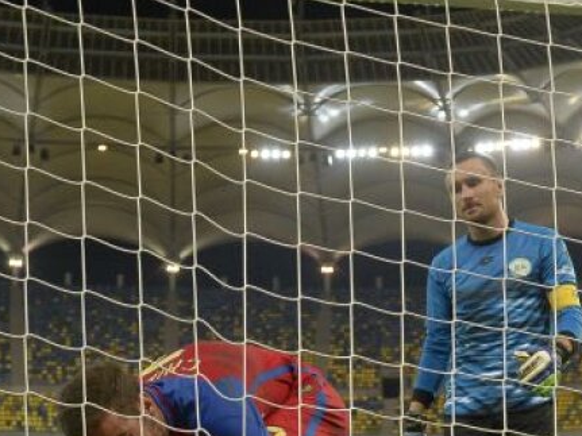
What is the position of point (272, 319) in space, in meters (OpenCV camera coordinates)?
(-0.51, 2.72, 37.72)

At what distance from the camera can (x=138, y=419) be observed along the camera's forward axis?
4035 mm

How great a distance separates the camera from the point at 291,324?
37.3 m

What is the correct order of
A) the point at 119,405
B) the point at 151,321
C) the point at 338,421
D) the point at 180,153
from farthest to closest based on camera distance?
1. the point at 151,321
2. the point at 180,153
3. the point at 338,421
4. the point at 119,405

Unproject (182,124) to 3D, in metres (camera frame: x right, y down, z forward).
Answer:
(-2.60, -2.23, 33.80)

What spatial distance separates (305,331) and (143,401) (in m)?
29.9

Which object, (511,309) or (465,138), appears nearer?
(511,309)

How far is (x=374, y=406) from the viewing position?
113 feet

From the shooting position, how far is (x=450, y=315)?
5939mm

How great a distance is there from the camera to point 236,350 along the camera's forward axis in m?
4.68

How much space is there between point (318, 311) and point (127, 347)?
5327 mm

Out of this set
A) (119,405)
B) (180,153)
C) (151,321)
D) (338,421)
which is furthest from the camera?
(151,321)

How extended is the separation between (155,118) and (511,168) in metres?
8.50

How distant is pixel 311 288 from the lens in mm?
44641

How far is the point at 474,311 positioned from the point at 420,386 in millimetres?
393

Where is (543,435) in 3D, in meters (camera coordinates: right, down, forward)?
(1.01, 0.87, 5.65)

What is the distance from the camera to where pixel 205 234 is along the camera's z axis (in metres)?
37.0

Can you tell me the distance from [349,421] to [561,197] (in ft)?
96.0

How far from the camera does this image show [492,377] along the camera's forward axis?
5475 mm

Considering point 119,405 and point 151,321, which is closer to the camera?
point 119,405

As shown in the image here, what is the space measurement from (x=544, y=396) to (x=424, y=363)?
0.54 metres

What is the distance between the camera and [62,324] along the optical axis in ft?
128
